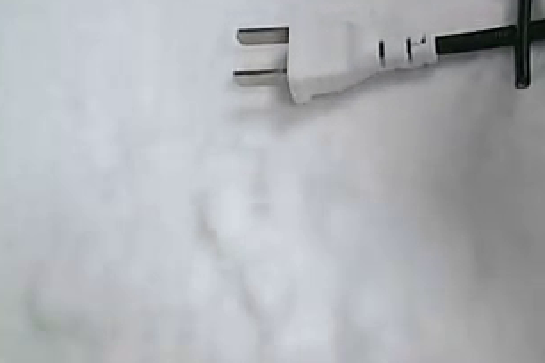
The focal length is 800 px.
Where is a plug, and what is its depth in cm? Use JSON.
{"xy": [326, 56], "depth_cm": 20.6}
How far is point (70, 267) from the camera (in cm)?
21.4
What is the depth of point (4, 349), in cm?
21.1
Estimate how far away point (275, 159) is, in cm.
21.1
